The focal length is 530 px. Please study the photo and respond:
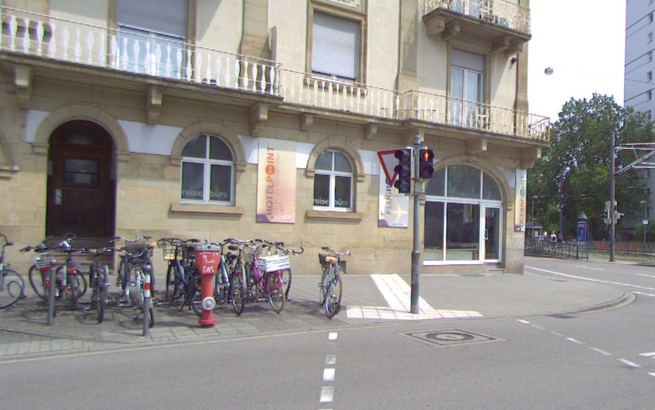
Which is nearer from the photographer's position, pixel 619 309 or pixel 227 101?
pixel 619 309

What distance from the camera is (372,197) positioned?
1630 centimetres

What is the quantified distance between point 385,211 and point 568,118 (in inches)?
2706

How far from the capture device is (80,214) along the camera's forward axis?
1562cm

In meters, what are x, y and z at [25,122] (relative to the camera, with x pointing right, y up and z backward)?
(-6.56, 1.73, -12.67)

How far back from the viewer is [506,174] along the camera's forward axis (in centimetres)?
1880

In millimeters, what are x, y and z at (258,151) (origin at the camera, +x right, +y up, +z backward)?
(-1834, 1387, -14842)

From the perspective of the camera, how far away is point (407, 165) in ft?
32.4

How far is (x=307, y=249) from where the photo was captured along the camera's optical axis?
15381 millimetres

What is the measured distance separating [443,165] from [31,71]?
11.7 m

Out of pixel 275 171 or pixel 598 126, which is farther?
pixel 598 126

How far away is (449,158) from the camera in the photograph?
57.9 feet

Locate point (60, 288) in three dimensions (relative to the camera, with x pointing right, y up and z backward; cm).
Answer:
(-420, -128, -898)

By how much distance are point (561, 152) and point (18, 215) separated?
245 ft

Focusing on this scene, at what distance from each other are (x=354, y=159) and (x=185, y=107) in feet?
16.1

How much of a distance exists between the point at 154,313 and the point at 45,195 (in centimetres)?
790

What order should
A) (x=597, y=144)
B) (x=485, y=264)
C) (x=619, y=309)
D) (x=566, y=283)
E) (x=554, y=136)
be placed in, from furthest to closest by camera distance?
(x=554, y=136), (x=597, y=144), (x=485, y=264), (x=566, y=283), (x=619, y=309)

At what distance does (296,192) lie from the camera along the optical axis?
50.1 ft

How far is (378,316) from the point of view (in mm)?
9261

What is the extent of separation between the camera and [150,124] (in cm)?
1372

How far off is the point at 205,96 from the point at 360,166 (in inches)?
189

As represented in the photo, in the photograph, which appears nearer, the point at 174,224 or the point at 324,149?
the point at 174,224

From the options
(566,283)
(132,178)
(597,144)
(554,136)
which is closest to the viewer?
(132,178)
